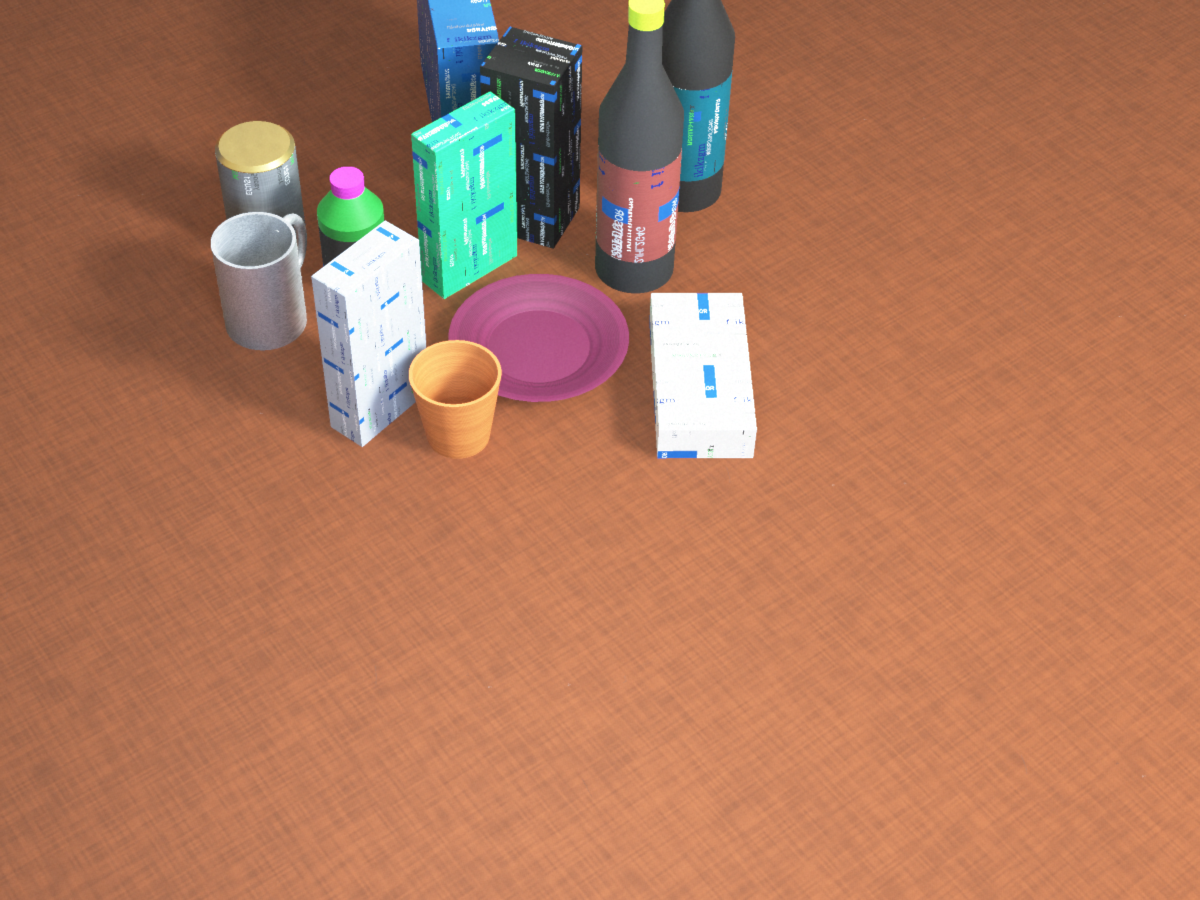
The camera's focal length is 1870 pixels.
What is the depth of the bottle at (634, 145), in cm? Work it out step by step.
Physical size ≈ 7.5 cm
Opposite edges: (598, 145), (681, 147)
Apparent size = √((681 − 598)² + (147 − 145)²) = 83 px
Distance from the camera = focal length × physical size / apparent size = 1870 × 7.5 / 83 = 169.0 cm
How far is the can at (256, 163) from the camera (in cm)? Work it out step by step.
Physical size ≈ 8.7 cm
Opposite edges: (251, 121), (263, 211)
Apparent size = √((263 − 251)² + (211 − 121)²) = 91 px
Distance from the camera = focal length × physical size / apparent size = 1870 × 8.7 / 91 = 178.8 cm
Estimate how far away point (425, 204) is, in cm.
170.0
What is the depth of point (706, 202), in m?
1.86
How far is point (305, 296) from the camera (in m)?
1.77
